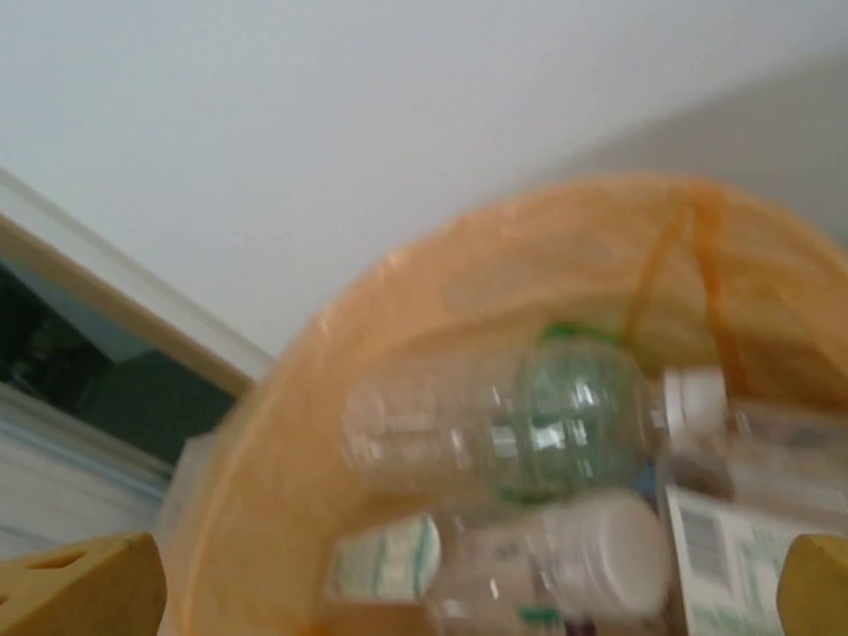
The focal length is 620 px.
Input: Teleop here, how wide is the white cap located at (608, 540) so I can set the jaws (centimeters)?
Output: Around 3.9 centimeters.
